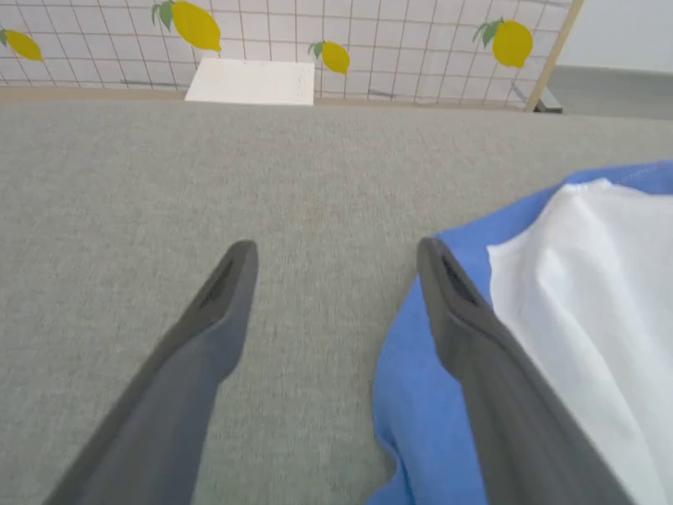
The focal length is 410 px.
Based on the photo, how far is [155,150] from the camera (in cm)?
26.3

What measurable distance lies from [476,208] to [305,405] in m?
0.147

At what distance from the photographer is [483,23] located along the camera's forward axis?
703 millimetres

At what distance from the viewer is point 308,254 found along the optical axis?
213 mm

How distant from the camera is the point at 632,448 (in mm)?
141

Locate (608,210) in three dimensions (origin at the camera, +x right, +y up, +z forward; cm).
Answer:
(13.0, 2.0, 19.5)

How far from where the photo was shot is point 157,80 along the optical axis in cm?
77.4

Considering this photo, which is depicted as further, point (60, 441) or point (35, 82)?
point (35, 82)

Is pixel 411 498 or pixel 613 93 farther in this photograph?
pixel 613 93

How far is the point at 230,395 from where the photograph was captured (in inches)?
6.64

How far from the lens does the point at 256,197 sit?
0.238m

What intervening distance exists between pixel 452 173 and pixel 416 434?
6.58 inches

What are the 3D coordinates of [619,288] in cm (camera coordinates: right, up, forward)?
(11.9, -1.5, 17.3)

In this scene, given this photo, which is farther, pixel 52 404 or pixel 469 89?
pixel 469 89

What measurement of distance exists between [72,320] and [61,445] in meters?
0.055

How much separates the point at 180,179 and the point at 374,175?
119 mm

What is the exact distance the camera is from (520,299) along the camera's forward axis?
0.608 ft

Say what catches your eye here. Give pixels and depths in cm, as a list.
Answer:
- lemon-printed tiled wall (294,4): 66.8 cm
